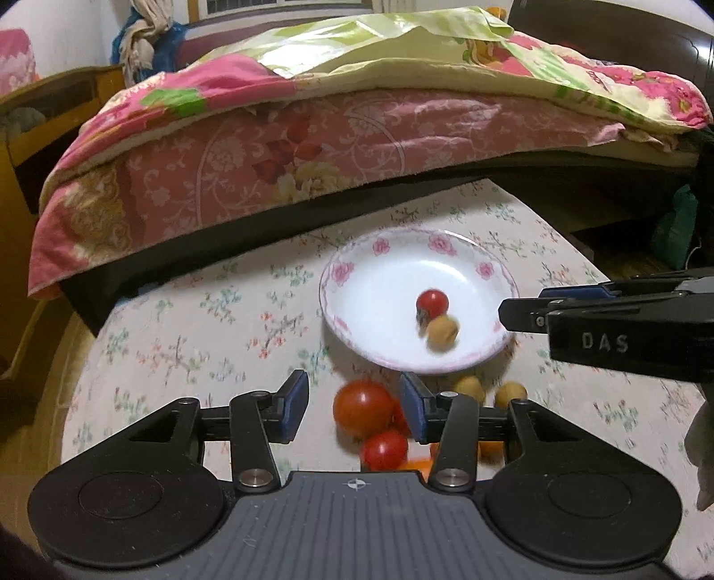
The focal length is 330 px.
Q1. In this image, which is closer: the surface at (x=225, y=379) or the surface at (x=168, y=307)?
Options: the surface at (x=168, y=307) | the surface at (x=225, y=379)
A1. the surface at (x=225, y=379)

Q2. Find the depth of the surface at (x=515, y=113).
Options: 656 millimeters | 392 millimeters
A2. 392 millimeters

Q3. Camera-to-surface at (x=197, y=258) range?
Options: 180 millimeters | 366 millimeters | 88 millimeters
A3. 366 millimeters

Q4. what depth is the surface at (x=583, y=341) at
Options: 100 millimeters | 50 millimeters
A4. 100 millimeters

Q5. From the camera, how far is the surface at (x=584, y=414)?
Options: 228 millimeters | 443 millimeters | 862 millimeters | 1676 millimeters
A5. 228 millimeters

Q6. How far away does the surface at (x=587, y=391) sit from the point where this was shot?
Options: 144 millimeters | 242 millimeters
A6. 242 millimeters

